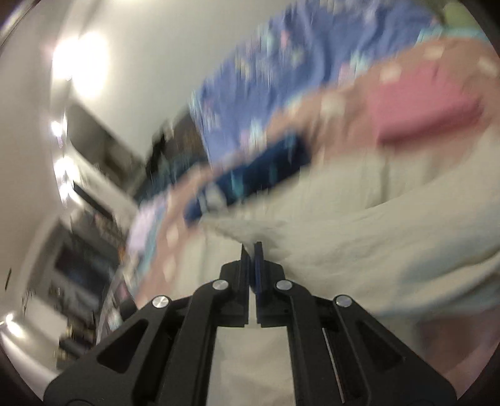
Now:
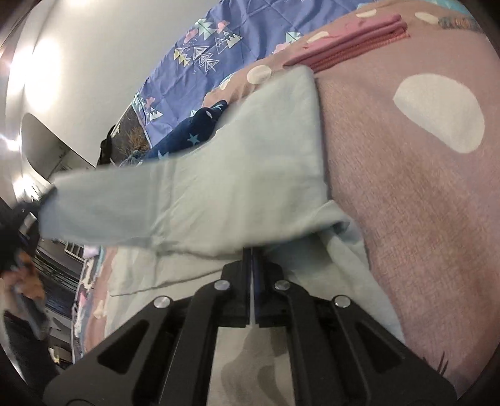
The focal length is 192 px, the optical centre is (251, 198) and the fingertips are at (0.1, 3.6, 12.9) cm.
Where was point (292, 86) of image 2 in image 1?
[388, 168]
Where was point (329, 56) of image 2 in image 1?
[418, 134]
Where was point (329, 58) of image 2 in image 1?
[418, 135]
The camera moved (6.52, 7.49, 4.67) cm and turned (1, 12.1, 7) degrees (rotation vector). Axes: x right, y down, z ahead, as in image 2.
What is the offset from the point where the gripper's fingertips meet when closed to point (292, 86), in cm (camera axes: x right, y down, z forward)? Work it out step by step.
Same point in image 1: (388, 168)
Lens distortion: too large to triangulate
Depth ≈ 16.1 cm
Right of the camera ≈ 4.0 cm
Down from the camera ≈ -10.9 cm
Offset = (right, down, depth) - fingertips = (4.0, -10.9, 16.1) - (0.1, 3.6, 12.9) = (3.9, -14.5, 3.2) cm
Would closing now pinch that exact spot? no
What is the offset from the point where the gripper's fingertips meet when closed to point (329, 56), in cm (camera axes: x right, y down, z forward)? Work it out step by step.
Same point in image 1: (418, 134)
Lens distortion: too large to triangulate
Depth ≈ 15.8 cm
Right of the camera ≈ 8.8 cm
Down from the camera ≈ -15.9 cm
Offset = (right, down, depth) - fingertips = (8.8, -15.9, 15.8) - (0.1, 3.6, 12.9) = (8.7, -19.5, 2.9) cm
Would closing now pinch that exact spot? no
